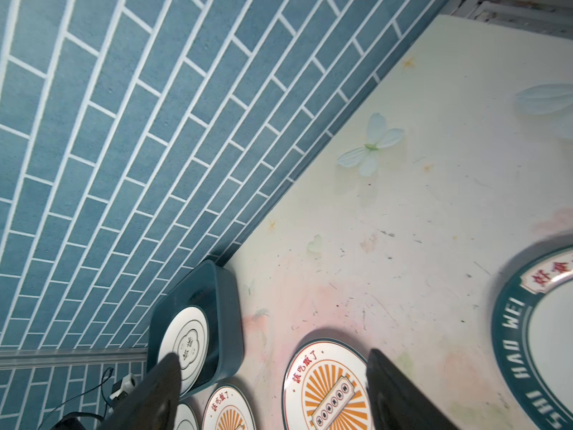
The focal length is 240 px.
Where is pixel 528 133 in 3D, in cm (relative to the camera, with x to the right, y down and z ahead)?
(28.3, -9.0, 31.0)

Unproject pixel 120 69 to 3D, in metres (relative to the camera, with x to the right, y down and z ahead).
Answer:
(-0.234, -0.190, 0.331)

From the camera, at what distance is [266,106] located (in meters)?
0.447

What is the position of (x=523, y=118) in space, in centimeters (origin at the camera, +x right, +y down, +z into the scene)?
(28.3, -10.8, 31.7)

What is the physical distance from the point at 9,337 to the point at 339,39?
38.33 inches

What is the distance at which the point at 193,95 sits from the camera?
389 millimetres

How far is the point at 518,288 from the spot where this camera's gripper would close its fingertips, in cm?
29.8

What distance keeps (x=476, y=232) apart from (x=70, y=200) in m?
0.626

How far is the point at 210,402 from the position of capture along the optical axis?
1.687ft

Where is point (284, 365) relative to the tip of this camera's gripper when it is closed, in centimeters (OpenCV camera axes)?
(0.4, 20.0, 33.6)

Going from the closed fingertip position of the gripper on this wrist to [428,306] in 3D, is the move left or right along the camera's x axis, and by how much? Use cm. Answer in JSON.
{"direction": "right", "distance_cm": 18.7}

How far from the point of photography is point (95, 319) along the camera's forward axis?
2.062ft

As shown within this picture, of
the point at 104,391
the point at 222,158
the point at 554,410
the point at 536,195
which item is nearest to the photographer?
the point at 554,410

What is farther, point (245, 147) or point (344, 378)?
point (245, 147)

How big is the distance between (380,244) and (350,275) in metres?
0.066

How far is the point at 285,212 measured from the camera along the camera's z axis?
542mm

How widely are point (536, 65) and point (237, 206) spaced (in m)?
0.510

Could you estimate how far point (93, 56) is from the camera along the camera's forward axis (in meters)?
0.312

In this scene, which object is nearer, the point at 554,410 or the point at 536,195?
the point at 554,410

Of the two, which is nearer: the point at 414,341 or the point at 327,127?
the point at 414,341

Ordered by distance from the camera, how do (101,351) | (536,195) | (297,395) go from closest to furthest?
(536,195) < (297,395) < (101,351)

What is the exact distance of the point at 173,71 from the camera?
35.9 centimetres

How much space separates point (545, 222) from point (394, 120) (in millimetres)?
240

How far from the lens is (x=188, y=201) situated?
0.507 m

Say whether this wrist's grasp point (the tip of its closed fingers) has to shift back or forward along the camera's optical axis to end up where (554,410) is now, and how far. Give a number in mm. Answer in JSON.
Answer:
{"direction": "forward", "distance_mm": 134}

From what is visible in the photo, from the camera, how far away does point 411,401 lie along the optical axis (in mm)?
68

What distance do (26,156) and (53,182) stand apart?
49 mm
